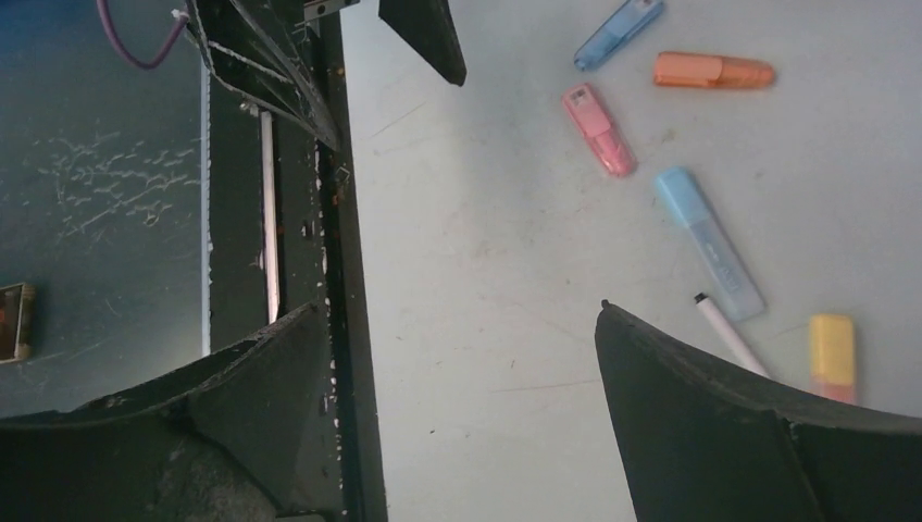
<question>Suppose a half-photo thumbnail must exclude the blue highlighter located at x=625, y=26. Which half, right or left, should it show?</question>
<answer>Left</answer>
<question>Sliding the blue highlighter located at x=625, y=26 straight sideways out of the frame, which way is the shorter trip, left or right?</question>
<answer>Right</answer>
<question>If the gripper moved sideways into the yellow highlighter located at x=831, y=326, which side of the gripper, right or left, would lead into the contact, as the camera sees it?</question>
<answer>Right</answer>
